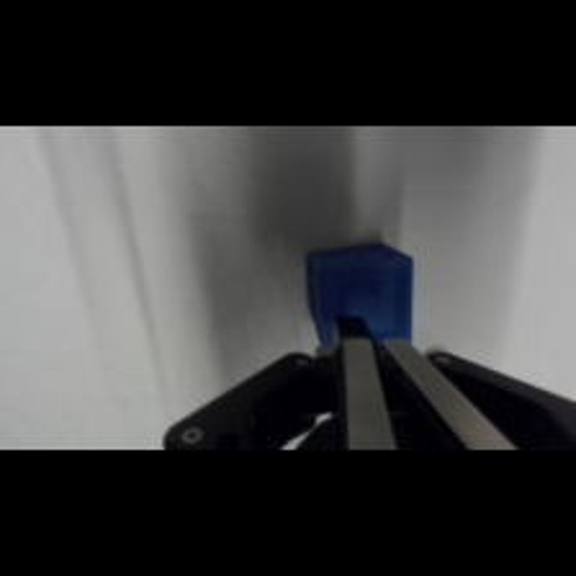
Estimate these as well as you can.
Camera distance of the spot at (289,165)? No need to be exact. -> 204 mm
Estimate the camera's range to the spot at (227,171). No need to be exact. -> 203 mm
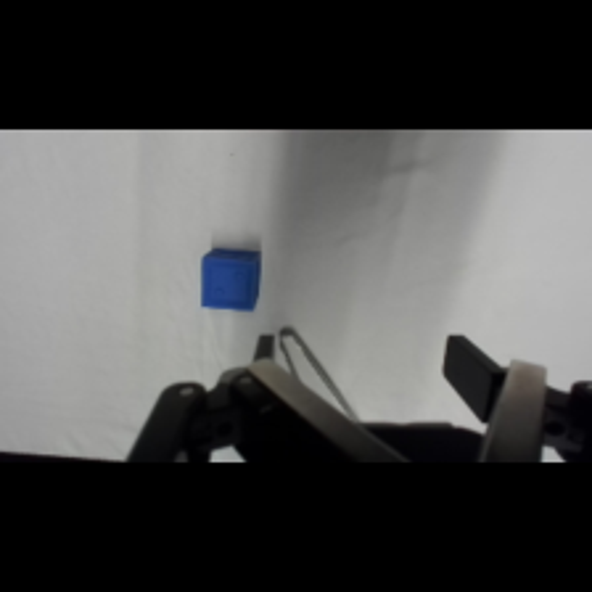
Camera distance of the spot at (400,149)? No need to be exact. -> 349 mm
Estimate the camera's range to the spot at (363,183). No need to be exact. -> 359 mm
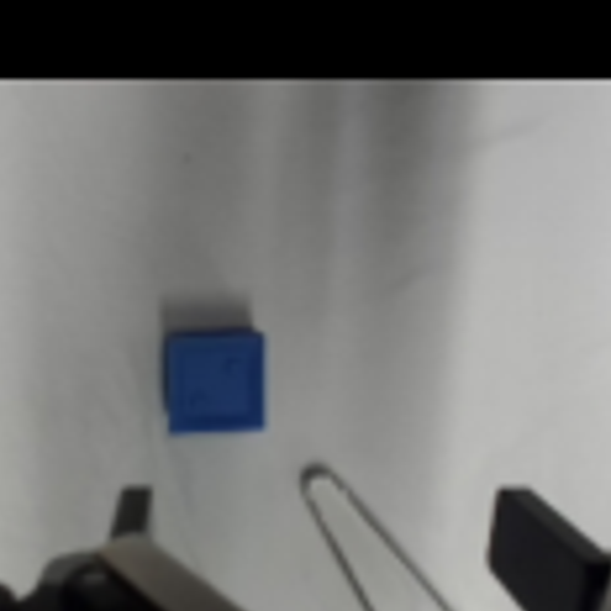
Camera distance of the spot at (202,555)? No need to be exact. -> 408 mm
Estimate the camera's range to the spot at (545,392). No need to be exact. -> 459 mm
